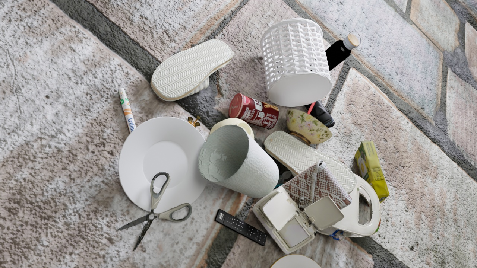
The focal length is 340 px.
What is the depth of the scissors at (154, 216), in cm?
70.7
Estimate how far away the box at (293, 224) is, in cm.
76.7
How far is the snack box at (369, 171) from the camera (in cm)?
104.1
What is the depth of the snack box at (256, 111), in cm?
93.1
